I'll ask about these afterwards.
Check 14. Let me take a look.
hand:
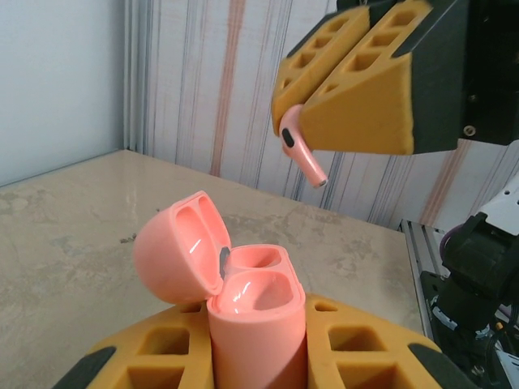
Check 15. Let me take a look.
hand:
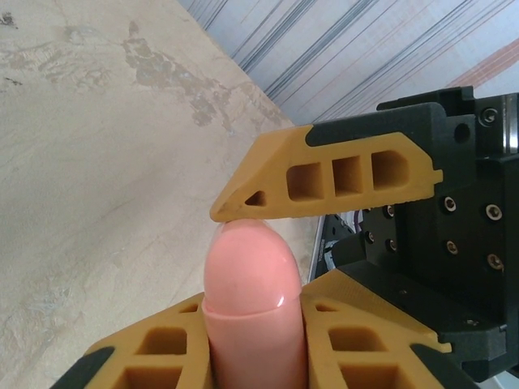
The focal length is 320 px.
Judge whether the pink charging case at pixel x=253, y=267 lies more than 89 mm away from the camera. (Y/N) N
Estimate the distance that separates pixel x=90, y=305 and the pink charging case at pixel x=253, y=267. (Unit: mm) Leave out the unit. 218
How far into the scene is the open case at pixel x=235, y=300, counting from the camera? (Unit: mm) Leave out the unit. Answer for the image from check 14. 69
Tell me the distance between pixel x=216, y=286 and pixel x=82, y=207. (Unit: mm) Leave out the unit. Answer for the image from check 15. 241
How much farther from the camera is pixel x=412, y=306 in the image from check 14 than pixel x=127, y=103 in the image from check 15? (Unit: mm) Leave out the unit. 103
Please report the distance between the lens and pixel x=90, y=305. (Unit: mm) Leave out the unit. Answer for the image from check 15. 230
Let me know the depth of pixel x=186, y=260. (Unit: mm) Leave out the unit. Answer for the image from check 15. 305
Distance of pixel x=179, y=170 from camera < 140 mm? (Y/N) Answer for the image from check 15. N
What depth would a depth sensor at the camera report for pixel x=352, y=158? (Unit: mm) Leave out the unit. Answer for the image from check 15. 90
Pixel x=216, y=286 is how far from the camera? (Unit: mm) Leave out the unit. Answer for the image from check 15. 63
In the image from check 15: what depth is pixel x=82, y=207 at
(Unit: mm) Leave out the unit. 261
